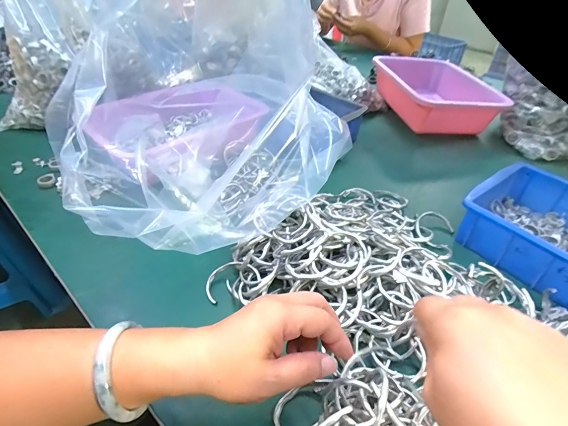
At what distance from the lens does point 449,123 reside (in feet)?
2.316

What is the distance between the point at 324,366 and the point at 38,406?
193mm

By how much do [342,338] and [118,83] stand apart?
0.621 metres

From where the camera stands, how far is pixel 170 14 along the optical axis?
3.097 ft

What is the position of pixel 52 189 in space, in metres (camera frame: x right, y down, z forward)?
(-0.372, -0.037, 0.542)

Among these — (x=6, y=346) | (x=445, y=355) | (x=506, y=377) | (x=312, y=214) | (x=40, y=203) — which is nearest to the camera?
(x=506, y=377)

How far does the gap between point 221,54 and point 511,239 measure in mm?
646

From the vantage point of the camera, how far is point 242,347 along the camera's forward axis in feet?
0.744

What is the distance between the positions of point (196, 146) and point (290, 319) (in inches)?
14.61

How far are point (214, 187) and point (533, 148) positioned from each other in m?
0.620

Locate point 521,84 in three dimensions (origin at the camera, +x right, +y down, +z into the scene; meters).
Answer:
(0.486, -0.263, 0.691)

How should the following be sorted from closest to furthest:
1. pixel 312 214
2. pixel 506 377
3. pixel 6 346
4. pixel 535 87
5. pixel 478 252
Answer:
pixel 506 377, pixel 6 346, pixel 312 214, pixel 478 252, pixel 535 87

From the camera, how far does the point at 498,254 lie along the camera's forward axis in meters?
0.445

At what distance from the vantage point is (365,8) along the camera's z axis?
1231 mm

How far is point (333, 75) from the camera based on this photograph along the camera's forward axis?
81.0 centimetres

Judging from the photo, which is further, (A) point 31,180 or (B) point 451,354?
(A) point 31,180

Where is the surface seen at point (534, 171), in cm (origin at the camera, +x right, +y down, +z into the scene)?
(38.1, -6.3, 51.3)

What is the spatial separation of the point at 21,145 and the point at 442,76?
96.9 cm

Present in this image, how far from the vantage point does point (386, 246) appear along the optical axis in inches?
15.76

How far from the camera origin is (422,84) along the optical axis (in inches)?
35.38

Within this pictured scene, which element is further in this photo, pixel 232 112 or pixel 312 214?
pixel 232 112

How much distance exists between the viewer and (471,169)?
2.137 ft

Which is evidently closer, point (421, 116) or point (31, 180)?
point (31, 180)
